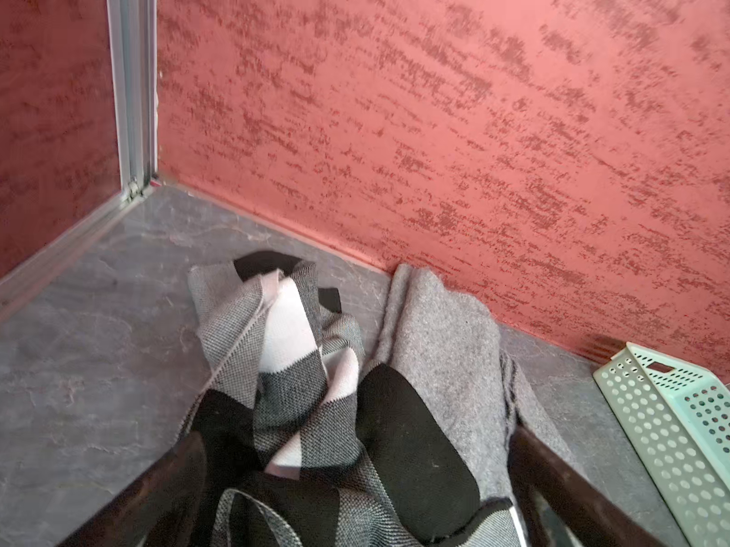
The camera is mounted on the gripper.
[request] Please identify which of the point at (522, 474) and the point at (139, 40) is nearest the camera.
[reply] point at (522, 474)
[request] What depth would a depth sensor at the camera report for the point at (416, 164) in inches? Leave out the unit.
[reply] 16.6
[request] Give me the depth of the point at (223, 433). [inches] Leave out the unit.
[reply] 8.8
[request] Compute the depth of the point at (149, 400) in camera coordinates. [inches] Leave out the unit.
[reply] 10.2
